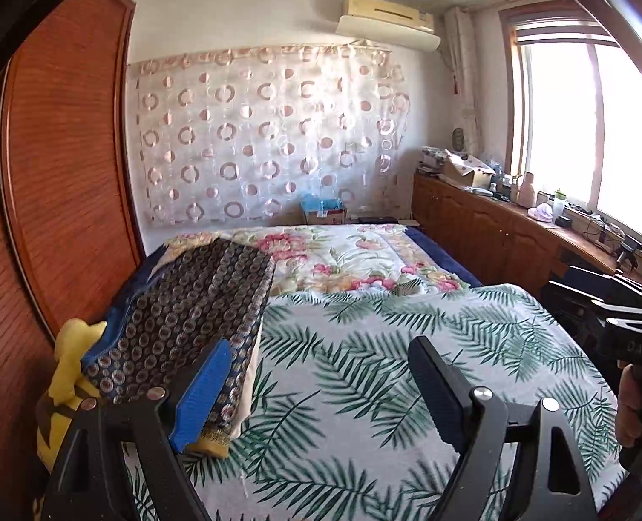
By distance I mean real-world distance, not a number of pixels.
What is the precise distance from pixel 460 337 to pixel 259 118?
1887 millimetres

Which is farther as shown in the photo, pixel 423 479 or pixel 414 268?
pixel 414 268

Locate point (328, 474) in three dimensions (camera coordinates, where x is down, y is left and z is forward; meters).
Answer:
(0.186, -0.007, 0.173)

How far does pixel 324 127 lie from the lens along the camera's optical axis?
71.02 inches

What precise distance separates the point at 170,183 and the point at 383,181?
1.689 meters

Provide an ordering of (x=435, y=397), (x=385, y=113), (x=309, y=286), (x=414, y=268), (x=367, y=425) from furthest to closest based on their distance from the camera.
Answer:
(x=385, y=113) > (x=414, y=268) > (x=309, y=286) > (x=367, y=425) > (x=435, y=397)

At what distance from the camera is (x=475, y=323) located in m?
0.349

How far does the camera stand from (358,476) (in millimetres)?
169

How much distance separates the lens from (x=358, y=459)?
0.186 metres

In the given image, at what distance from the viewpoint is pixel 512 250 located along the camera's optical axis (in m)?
1.198

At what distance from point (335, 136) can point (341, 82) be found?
0.450 meters

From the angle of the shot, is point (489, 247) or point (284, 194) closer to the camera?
point (489, 247)

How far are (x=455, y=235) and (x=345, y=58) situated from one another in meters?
1.569

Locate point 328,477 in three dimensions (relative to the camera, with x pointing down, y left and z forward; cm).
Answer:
(18.7, -0.7, 17.1)

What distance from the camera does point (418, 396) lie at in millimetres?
247

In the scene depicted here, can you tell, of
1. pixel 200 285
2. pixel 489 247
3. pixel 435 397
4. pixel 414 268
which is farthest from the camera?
pixel 489 247

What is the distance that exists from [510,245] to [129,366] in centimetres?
163.3

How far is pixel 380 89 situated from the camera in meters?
1.718

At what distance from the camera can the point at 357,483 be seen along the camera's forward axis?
0.164 m

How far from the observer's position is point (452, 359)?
0.291 meters

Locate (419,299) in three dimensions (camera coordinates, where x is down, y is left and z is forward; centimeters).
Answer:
(6.3, -16.2, 41.0)

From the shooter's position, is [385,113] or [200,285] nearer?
[200,285]

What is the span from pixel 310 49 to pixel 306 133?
705 millimetres
